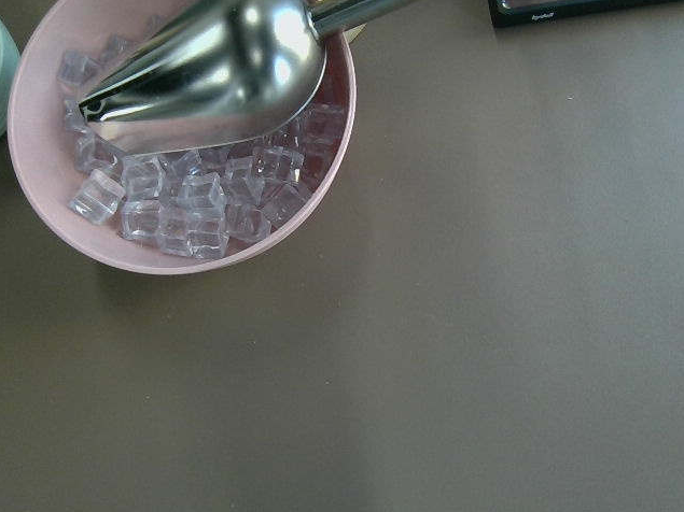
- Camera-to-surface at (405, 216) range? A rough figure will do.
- ~36 cm.
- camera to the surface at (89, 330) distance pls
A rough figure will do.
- ~36 cm.
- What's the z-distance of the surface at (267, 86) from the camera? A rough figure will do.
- ~27 cm.
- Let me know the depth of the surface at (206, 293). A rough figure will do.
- ~36 cm.
